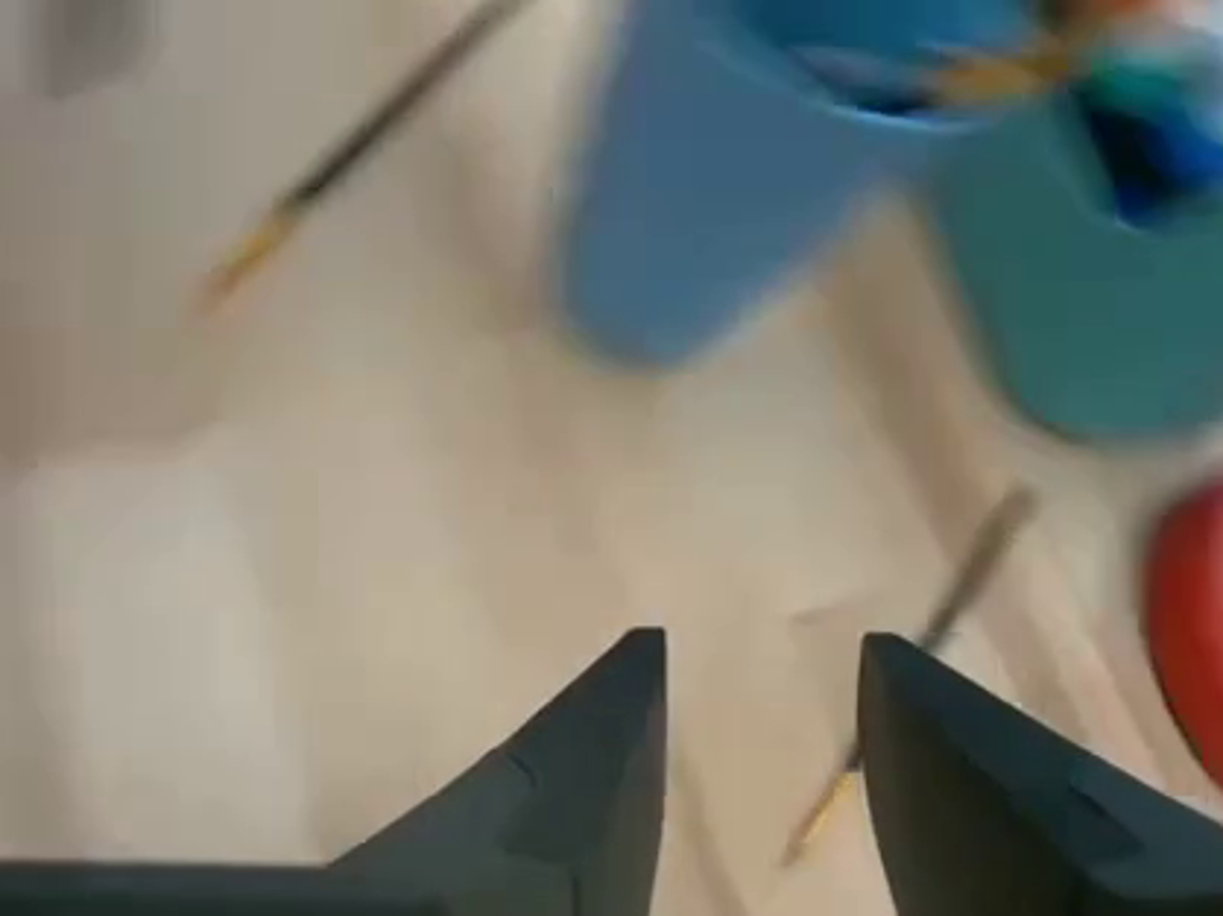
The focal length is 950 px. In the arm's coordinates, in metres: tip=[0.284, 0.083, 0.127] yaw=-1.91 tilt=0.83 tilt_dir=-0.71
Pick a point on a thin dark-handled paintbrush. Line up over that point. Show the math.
Thin dark-handled paintbrush: pixel (396, 106)
Where the gripper would land: (514, 817)
Gap right in the picture ~ -0.053 m
Gap up in the picture ~ 0.207 m
Picture right, in the arm's axes = (cos(yaw), sin(yaw)) = (cos(-1.91), sin(-1.91)) = (-0.333, -0.943)
Picture up, in the arm's axes = (-sin(yaw), cos(yaw)) = (0.943, -0.333)
Move = gap right * picture right + gap up * picture up = -0.053 * (-0.333, -0.943) + 0.207 * (0.943, -0.333) = (0.213, -0.019) m
Target = tip + move = (0.284, 0.083) + (0.213, -0.019) = (0.497, 0.064) m
Length of the move = sqrt(0.213**2 + (-0.019)**2) = 0.214 m
Already lined up (within 0.02 m)? 0.214 >= 0.02, so no
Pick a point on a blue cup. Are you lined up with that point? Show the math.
Blue cup: pixel (729, 165)
Where the gripper would land: (514, 817)
Gap right in the picture ~ 0.015 m
Gap up in the picture ~ 0.123 m
Picture right, in the arm's axes = (cos(yaw), sin(yaw)) = (cos(-1.91), sin(-1.91)) = (-0.333, -0.943)
Picture up, in the arm's axes = (-sin(yaw), cos(yaw)) = (0.943, -0.333)
Move = gap right * picture right + gap up * picture up = 0.015 * (-0.333, -0.943) + 0.123 * (0.943, -0.333) = (0.111, -0.055) m
Target = tip + move = (0.284, 0.083) + (0.111, -0.055) = (0.395, 0.028) m
Length of the move = sqrt(0.111**2 + (-0.055)**2) = 0.124 m
Lined up (within 0.02 m)? 0.124 >= 0.02, so no
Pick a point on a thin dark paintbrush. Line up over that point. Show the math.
Thin dark paintbrush: pixel (1007, 516)
Where the gripper would land: (514, 817)
Gap right in the picture ~ 0.166 m
Gap up in the picture ~ 0.107 m
Picture right, in the arm's axes = (cos(yaw), sin(yaw)) = (cos(-1.91), sin(-1.91)) = (-0.333, -0.943)
Picture up, in the arm's axes = (-sin(yaw), cos(yaw)) = (0.943, -0.333)
Move = gap right * picture right + gap up * picture up = 0.166 * (-0.333, -0.943) + 0.107 * (0.943, -0.333) = (0.046, -0.192) m
Target = tip + move = (0.284, 0.083) + (0.046, -0.192) = (0.330, -0.109) m
Length of the move = sqrt(0.046**2 + (-0.192)**2) = 0.197 m
Already lined up (within 0.02 m)? 0.197 >= 0.02, so no
